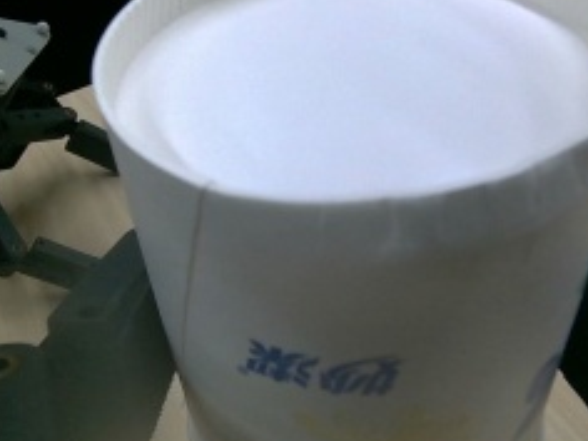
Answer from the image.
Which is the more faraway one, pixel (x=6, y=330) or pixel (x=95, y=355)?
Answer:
pixel (x=6, y=330)
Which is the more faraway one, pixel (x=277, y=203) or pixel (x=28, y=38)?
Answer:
pixel (x=28, y=38)
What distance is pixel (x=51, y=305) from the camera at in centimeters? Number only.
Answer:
30.2
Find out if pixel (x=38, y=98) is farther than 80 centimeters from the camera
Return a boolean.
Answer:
False
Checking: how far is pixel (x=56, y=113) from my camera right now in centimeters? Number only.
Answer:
34.1
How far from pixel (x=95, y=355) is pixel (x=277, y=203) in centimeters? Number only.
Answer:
3.6
